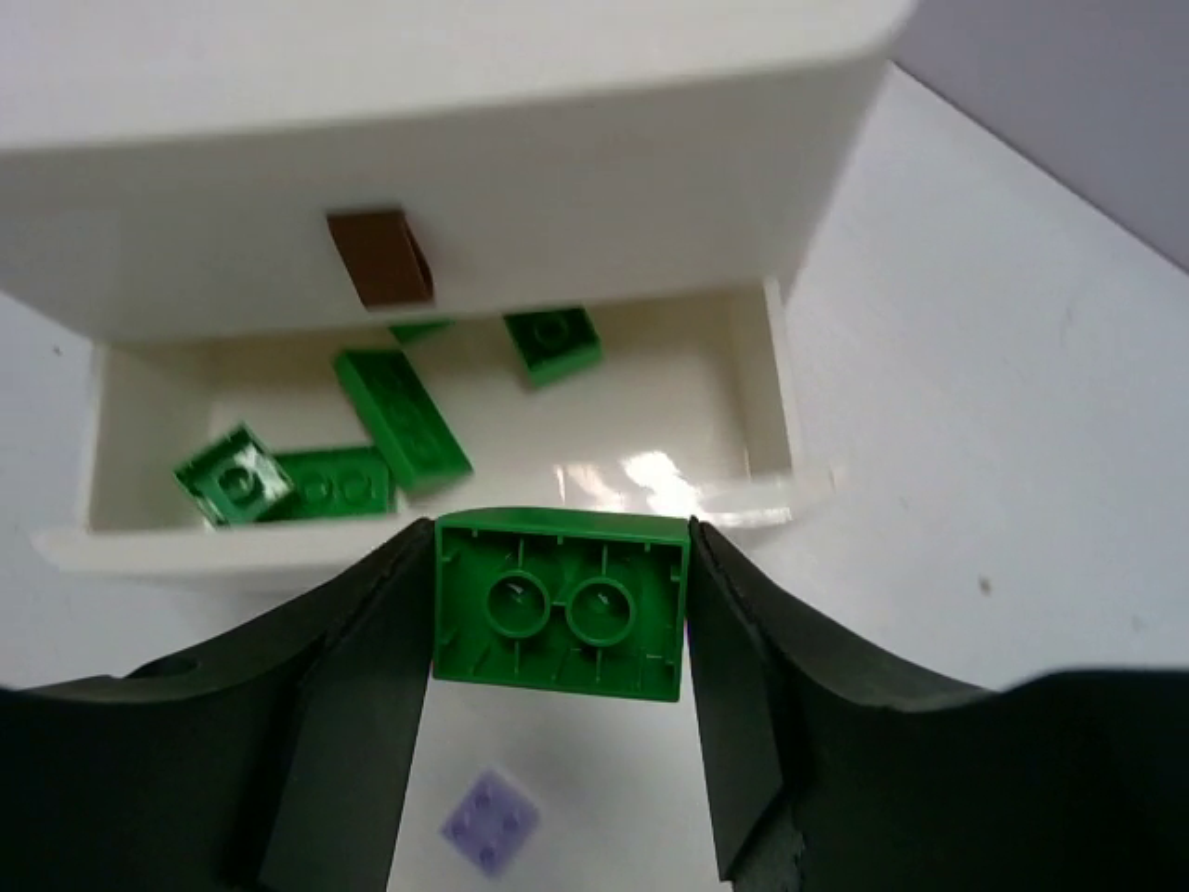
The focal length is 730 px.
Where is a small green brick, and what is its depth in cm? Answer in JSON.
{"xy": [402, 419], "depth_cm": 28.5}
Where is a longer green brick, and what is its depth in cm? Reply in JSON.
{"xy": [554, 599], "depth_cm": 13.2}
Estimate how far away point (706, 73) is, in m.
0.155
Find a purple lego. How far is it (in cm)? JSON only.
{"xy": [493, 822], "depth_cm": 32.5}
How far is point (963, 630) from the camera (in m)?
0.357
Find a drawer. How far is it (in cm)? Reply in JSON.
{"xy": [679, 422], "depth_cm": 30.3}
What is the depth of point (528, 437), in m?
0.303
